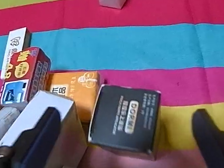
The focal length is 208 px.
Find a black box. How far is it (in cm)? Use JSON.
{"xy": [124, 122], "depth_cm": 11.7}
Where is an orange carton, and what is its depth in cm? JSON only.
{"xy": [73, 92], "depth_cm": 18.9}
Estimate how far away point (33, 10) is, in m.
0.31
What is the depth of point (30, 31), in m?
0.28
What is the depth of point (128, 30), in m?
0.26
